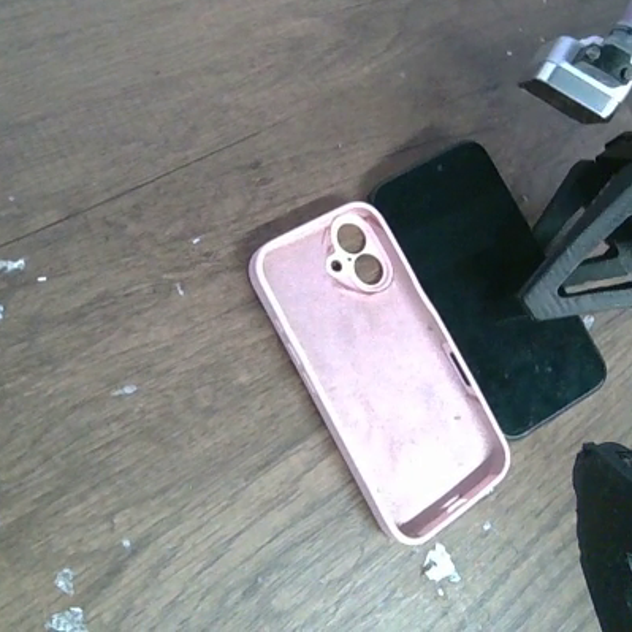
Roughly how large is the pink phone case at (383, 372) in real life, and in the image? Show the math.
Real size ≈ 15.3 cm
Edge pixels: (305, 225), (459, 514)
Size in the image = √((459 - 305)² + (514 - 225)²) = 327 px
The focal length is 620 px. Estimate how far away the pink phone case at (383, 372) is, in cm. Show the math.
Depth = focal length × real size / size in the image = 620 × 15.3 / 327 = 29.0 cm
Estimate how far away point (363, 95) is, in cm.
34.1
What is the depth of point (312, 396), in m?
0.284
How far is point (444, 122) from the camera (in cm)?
35.6
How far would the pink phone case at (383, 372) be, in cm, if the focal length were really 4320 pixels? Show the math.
Depth = focal length × real size / size in the image = 4320 × 15.3 / 327 = 202.1 cm
